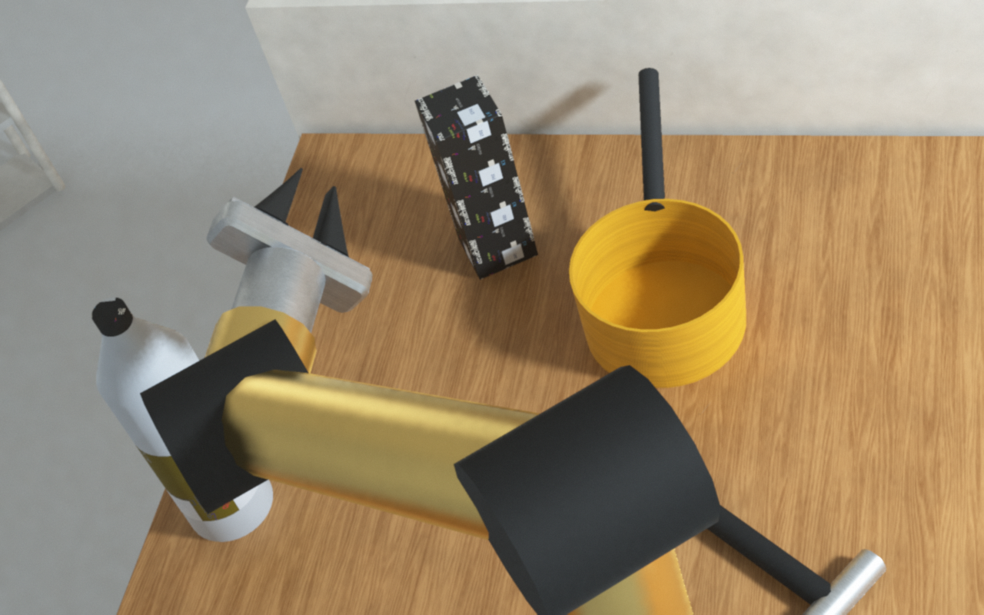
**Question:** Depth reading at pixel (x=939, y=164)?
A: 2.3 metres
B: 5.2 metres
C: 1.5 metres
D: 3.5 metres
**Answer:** C

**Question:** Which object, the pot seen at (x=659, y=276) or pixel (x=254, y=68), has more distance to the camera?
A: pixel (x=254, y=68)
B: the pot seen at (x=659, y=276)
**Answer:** A

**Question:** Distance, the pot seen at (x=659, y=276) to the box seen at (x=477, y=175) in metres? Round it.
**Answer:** 0.2 metres.

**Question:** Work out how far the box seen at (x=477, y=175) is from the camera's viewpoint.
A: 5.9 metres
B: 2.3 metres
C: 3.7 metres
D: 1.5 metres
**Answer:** D

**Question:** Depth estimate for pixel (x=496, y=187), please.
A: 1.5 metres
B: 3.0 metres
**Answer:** A

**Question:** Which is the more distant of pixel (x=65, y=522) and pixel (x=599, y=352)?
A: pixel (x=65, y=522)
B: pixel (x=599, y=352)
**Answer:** A

